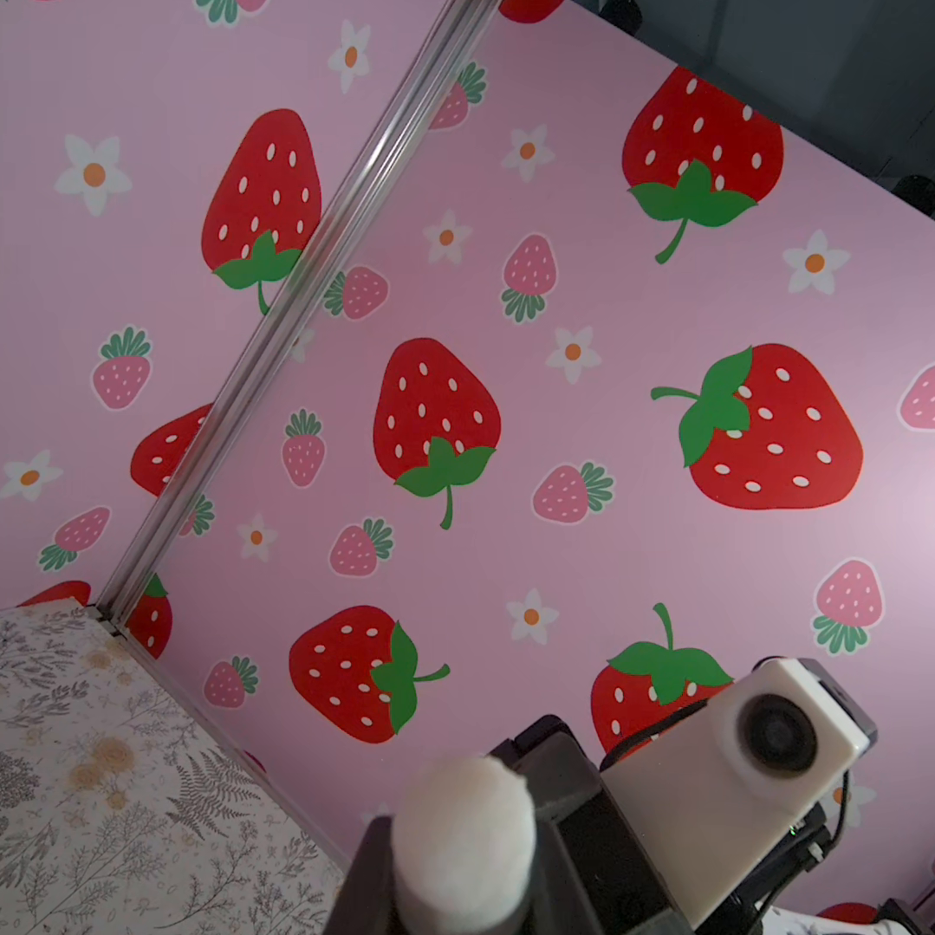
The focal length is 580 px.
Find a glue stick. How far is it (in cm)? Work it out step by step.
Position in the image: (482, 905)
Opposite edges: (395, 882), (529, 882)
Apparent size = 529 - 395 = 134 px
Actual size ≈ 1.7 cm
Distance = focal length * actual size / apparent size = 580 * 1.7 / 134 = 7.4 cm
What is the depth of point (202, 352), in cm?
68.7
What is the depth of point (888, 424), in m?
0.593
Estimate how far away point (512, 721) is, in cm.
69.5
